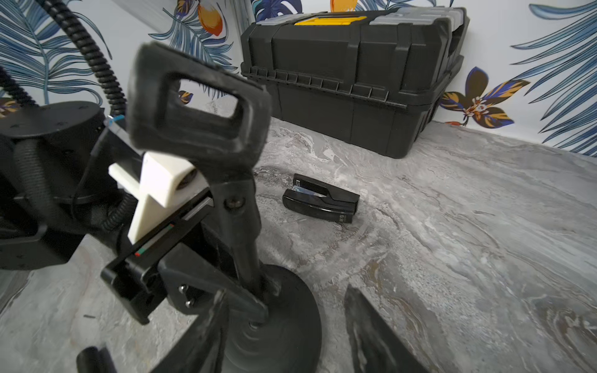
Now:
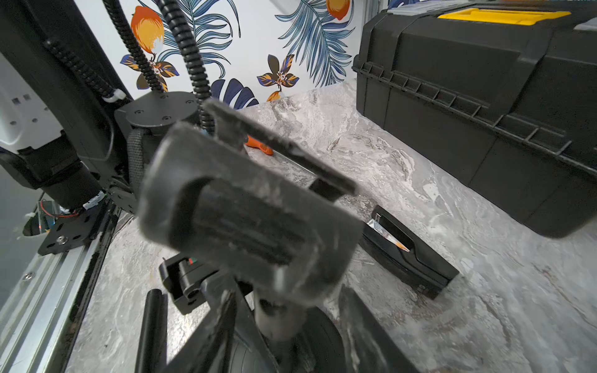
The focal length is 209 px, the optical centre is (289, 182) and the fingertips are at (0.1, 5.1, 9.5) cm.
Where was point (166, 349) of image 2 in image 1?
out of view
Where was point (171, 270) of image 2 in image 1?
[118, 268]
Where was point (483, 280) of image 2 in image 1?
[375, 197]
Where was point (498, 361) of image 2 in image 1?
[396, 240]
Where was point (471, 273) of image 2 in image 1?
[368, 197]
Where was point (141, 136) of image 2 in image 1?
[34, 145]
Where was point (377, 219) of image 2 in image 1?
[297, 184]
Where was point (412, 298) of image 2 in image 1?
[338, 229]
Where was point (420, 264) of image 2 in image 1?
[336, 201]
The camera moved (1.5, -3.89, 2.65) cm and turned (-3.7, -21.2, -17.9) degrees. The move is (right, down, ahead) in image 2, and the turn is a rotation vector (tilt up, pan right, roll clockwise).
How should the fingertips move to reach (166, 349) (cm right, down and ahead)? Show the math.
Match in image 1: out of view, so can't triangulate
Estimated depth ~ 21.3 cm
Right of the camera ~ -12.5 cm
Down from the camera ~ 15.9 cm
From the fingertips = (right, down, depth) - fingertips = (-12.5, 15.9, 21.3) - (0.1, 5.1, 9.5) = (-12.6, 10.8, 11.8) cm
Between the fingers? no
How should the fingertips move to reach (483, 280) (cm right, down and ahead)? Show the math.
Match in image 1: (375, 197)
Lens distortion: small, but non-square pixels can throw off triangulation
Estimated depth ~ 22.5 cm
Right of the camera ~ 21.0 cm
Down from the camera ~ 9.8 cm
From the fingertips = (right, down, depth) - fingertips = (21.0, 9.8, 22.5) - (0.1, 5.1, 9.5) = (20.9, 4.7, 13.0) cm
Between the fingers? no
